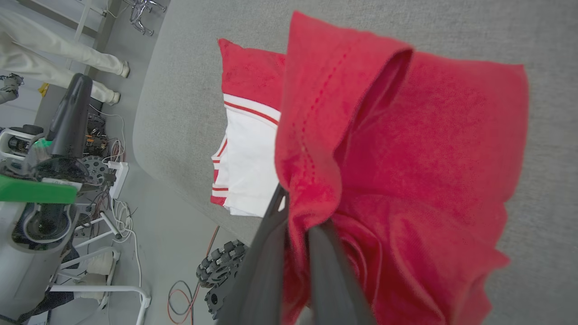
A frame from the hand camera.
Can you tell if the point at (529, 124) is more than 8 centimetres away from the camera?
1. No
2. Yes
2. Yes
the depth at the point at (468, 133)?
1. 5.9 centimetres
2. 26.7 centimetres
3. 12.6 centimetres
3. 12.6 centimetres
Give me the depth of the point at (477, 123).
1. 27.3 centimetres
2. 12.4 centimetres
2. 12.4 centimetres
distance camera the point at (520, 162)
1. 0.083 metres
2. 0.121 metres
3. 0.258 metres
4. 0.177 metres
2. 0.121 metres
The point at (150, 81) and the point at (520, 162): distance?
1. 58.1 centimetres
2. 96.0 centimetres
1. 58.1 centimetres
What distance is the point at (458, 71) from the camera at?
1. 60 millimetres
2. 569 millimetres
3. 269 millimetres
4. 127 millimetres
4. 127 millimetres
